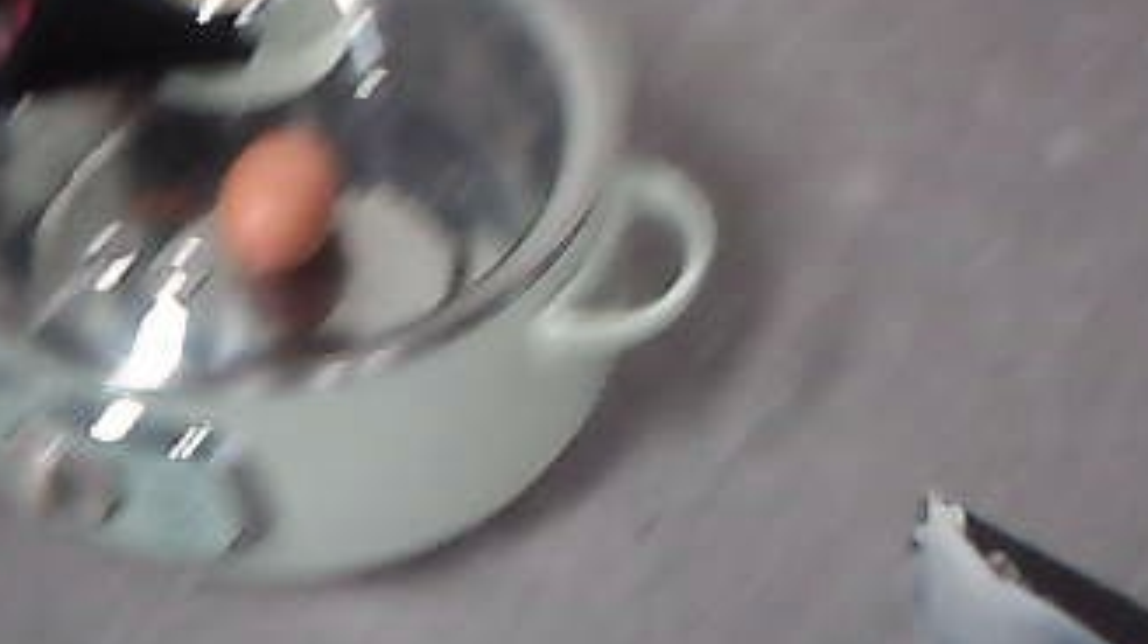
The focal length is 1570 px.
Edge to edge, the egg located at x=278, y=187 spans 41mm.
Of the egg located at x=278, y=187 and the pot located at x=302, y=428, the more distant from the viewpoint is the egg.
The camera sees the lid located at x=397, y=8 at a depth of 584mm.
